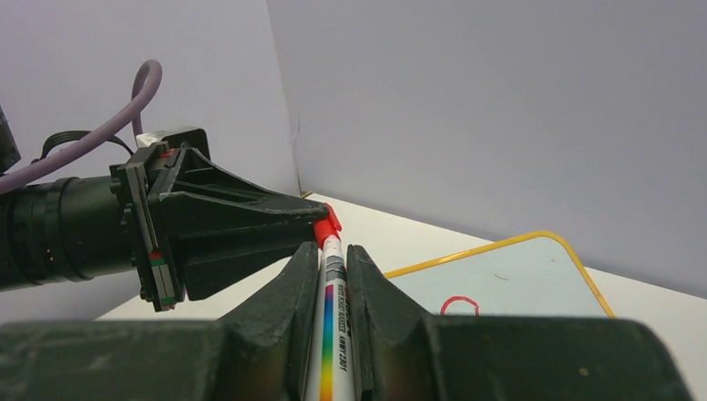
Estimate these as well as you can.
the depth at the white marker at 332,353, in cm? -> The white marker at 332,353 sits about 8.7 centimetres away.
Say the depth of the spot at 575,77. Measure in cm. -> Roughly 53.2 centimetres from the viewpoint.
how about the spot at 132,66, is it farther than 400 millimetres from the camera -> yes
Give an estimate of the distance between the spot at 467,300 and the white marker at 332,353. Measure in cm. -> Just about 28.7 centimetres.
